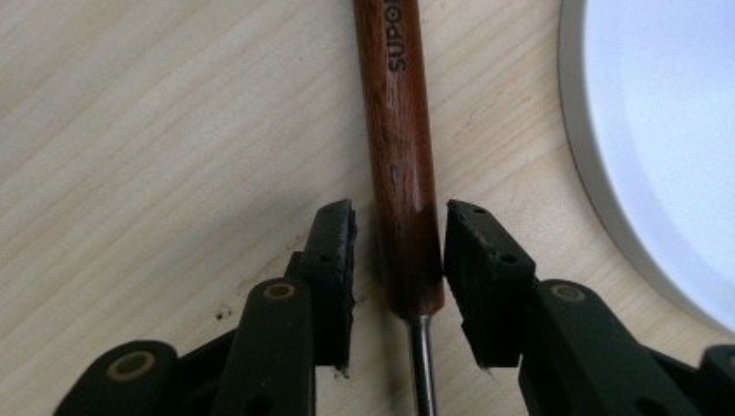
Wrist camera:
[request] In this image, is the dark wooden tool handle at pixel <399, 163> over 13 centimeters away from the camera? Answer yes or no.
[reply] no
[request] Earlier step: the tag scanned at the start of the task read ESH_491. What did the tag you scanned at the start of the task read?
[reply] ESH_491
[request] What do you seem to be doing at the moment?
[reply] I seem to be grasping or releasing a utensil or tool by its wooden handle.
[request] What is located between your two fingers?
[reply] The lower part of a brown wooden handle is between my two fingers.
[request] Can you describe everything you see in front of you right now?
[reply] A dark brown wooden handle with a metal shaft lies on a light wood-grain surface, between my two black gripper fingers. Part of a round, white, plate-like object is visible on the right. Dark lettering is printed on the wooden handle.
